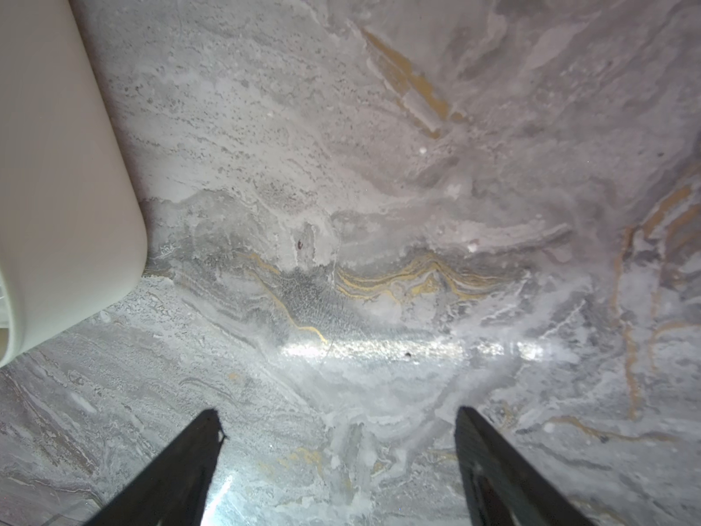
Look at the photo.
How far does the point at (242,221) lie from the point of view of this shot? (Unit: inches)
Approx. 6.4 in.
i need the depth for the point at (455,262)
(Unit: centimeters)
Approx. 13.8 cm.
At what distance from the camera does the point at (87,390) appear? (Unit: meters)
Approx. 0.260 m.
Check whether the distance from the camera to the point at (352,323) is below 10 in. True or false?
True.
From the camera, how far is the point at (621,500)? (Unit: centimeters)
Approx. 14.9 cm.
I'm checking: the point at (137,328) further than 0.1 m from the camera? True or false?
True.
